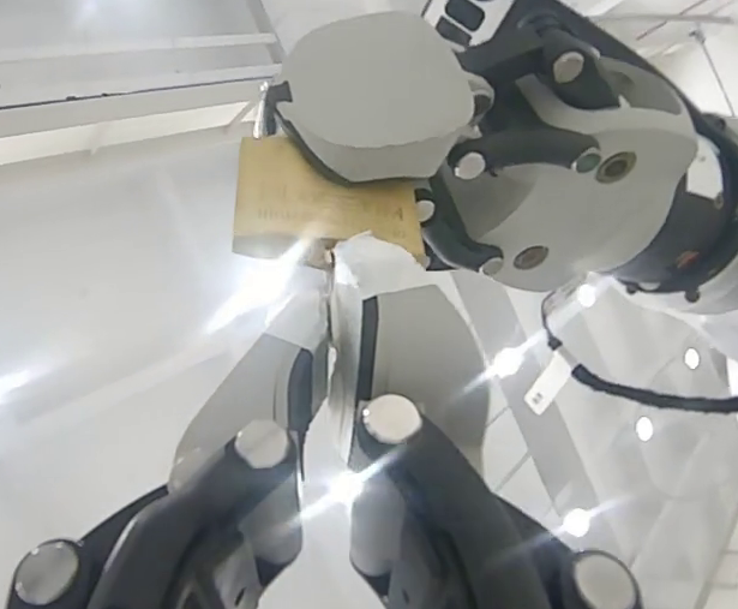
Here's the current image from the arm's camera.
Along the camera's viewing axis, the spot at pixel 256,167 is 0.172 metres out.
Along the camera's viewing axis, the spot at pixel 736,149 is 0.271 metres out.
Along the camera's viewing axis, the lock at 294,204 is 0.167 metres out.
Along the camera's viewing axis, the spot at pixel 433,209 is 0.204 metres out.
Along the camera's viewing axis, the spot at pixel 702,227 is 0.274 metres out.
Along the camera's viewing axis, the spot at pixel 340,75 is 0.160 metres out.
